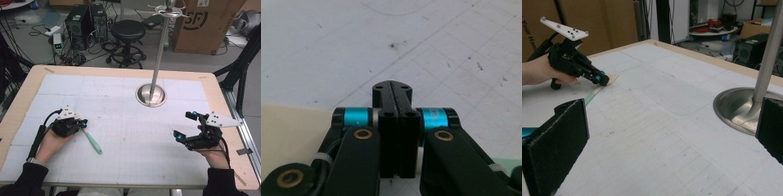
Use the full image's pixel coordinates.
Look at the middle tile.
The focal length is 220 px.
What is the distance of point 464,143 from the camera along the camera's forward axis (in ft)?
0.220

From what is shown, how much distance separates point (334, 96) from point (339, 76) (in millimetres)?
14

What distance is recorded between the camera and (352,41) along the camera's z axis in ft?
0.496

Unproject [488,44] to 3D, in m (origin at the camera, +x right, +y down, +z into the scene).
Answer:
(0.069, -0.038, 0.163)

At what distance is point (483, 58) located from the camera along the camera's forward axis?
15.4 cm

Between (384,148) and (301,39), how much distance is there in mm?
109

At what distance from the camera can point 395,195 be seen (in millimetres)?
101

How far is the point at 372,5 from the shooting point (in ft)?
0.579

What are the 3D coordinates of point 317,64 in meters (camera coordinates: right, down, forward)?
(-0.048, -0.021, 0.137)

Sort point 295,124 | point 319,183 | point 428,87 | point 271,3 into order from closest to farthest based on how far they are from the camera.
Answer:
point 319,183, point 295,124, point 428,87, point 271,3

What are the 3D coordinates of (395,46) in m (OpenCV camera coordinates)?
(0.002, -0.036, 0.152)

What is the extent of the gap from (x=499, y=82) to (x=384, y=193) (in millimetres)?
99

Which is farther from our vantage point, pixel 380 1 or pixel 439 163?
pixel 380 1

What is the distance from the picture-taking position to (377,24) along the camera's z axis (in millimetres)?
163

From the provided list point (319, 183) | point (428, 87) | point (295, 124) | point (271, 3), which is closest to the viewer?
point (319, 183)

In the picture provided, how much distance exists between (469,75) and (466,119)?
0.106ft

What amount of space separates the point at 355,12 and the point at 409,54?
0.193 feet

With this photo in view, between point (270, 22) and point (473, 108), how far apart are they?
15.3 centimetres

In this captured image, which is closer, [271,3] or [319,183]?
[319,183]

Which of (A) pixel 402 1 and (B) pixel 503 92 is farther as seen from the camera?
(A) pixel 402 1

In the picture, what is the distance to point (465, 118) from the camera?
0.127 metres

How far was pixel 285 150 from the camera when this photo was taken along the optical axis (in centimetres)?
10.5

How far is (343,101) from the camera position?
0.124m
